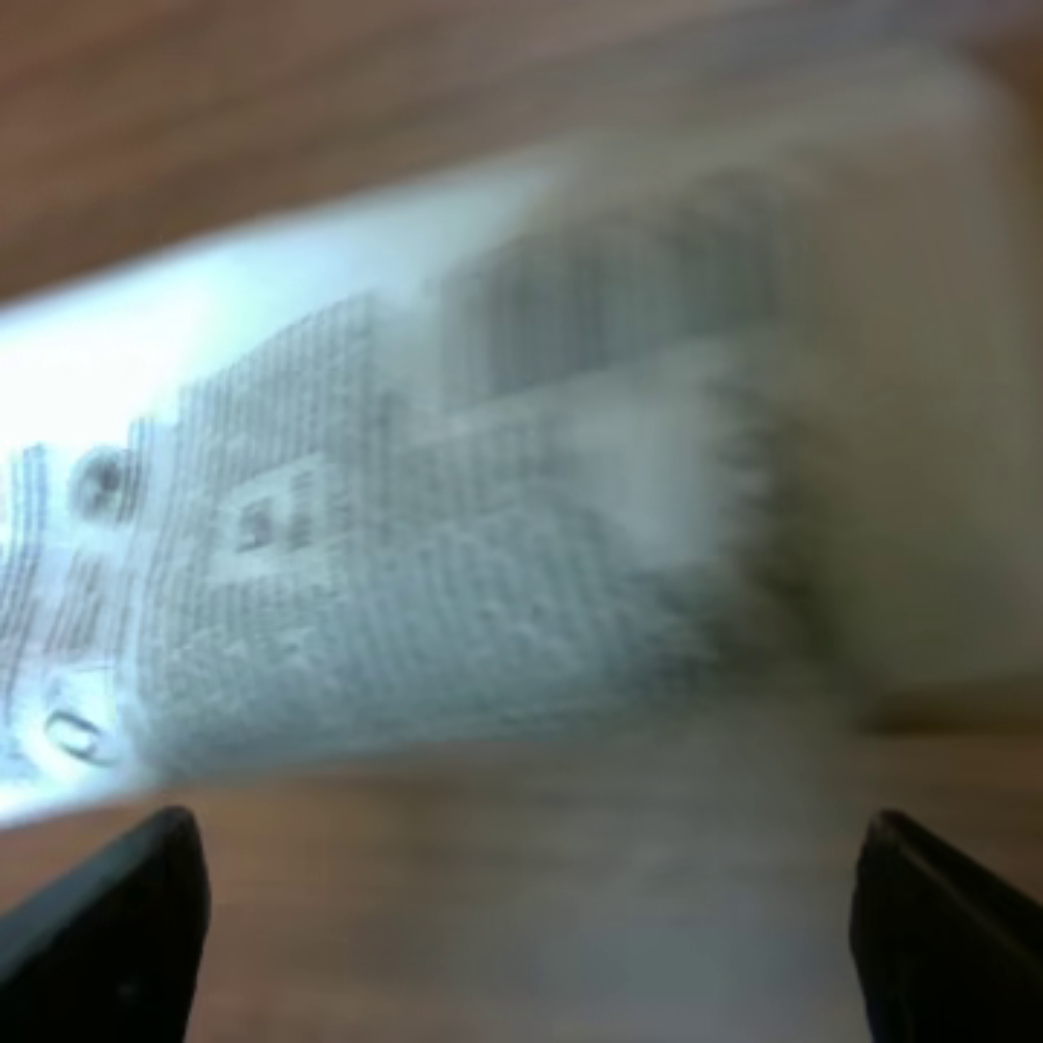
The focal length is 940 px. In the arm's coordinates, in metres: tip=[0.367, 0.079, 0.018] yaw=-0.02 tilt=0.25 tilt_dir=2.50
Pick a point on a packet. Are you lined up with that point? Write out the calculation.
Packet: pixel (537, 438)
Where the gripper would land: (568, 733)
Gap right in the image ≈ -0.005 m
Gap up in the image ≈ 0.038 m
Image right, in the arm's axes = (cos(yaw), sin(yaw)) = (cos(-0.02), sin(-0.02)) = (1.000, -0.020)
Image up, in the arm's axes = (-sin(yaw), cos(yaw)) = (0.020, 1.000)
Move = gap right * image right + gap up * image up = -0.005 * (1.000, -0.020) + 0.038 * (0.020, 1.000) = (-0.004, 0.038) m
Goal = tip + move = (0.367, 0.079) + (-0.004, 0.038) = (0.363, 0.117) m
Length of the move = sqrt((-0.004)^2 + 0.038^2) = 0.038 m
Lined up (within 0.02 m)? 0.038 >= 0.02, so no
